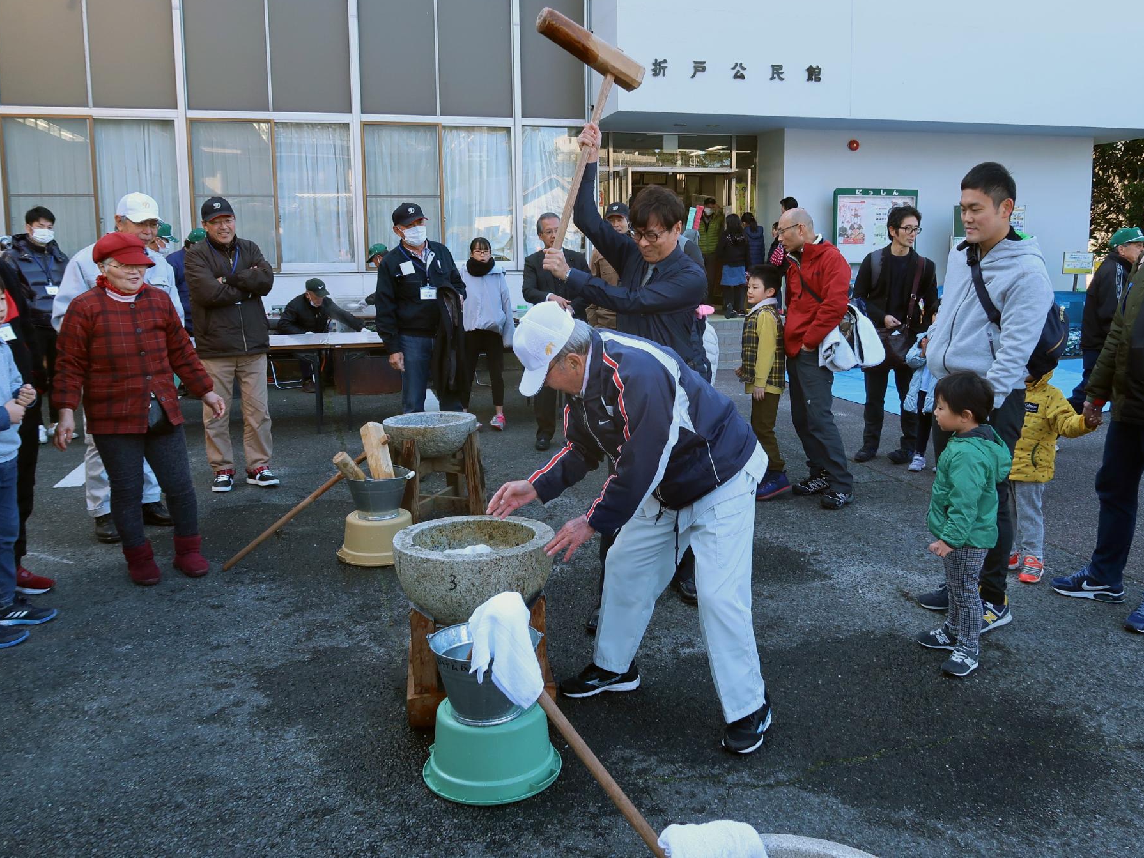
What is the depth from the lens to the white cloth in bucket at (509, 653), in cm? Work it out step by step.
Opposite edges: (502, 592), (525, 708)
Physical size across the line of sight ~ 32.2 cm
Size in pixels = sqrt((525 - 502)**2 + (708 - 592)**2) = 118 px
Focal length ~ 880 px
Depth = focal length * physical size / size in pixels = 880 * 32.2 / 118 = 240.1 cm
